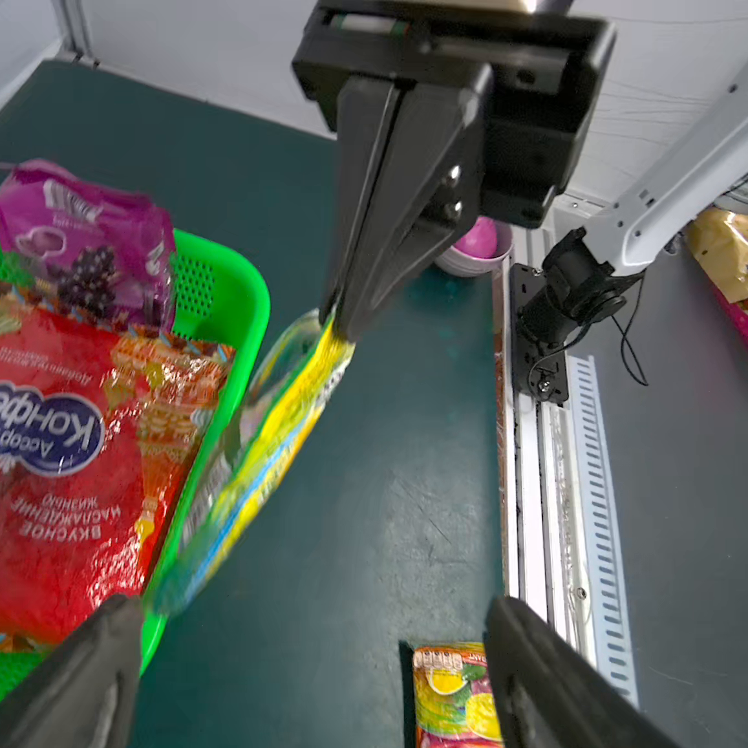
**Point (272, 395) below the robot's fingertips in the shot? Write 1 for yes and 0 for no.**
0.

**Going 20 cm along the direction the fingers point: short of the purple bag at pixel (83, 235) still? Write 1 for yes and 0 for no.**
1

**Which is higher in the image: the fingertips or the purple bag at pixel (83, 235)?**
In the image, the purple bag at pixel (83, 235) appears higher than the fingertips.

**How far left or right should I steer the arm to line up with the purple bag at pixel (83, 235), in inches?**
Estimate: 7.6 in to the left.

